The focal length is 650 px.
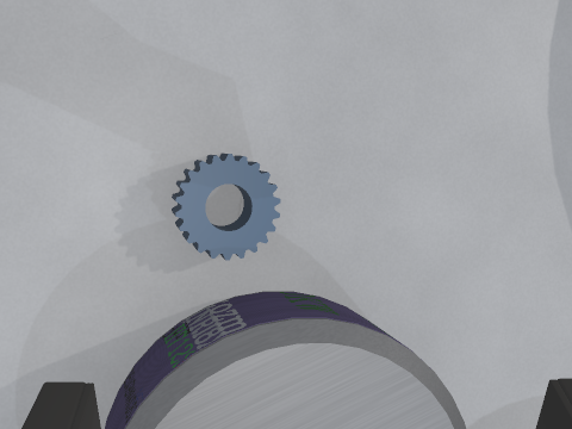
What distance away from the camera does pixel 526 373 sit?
190mm

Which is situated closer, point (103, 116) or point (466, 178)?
point (103, 116)

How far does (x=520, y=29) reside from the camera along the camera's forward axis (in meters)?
0.18

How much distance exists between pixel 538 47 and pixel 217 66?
8.9cm

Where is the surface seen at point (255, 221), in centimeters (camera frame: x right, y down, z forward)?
(-0.7, 0.2, 15.4)

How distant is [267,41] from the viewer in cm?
16.0

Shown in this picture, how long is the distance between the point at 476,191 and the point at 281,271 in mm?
58

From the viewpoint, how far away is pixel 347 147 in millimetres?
169

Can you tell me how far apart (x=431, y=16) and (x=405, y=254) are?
0.06 meters

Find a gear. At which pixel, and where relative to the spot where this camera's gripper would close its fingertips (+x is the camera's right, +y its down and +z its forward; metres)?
[249,217], offset (-0.014, -0.031, 0.051)

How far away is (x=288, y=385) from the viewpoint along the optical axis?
134 mm

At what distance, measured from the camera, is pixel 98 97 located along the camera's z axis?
0.15m

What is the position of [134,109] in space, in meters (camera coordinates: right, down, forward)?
(-0.036, -0.025, 0.154)

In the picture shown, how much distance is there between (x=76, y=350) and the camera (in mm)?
156

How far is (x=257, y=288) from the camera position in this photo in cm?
16.6

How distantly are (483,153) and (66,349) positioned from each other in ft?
0.39
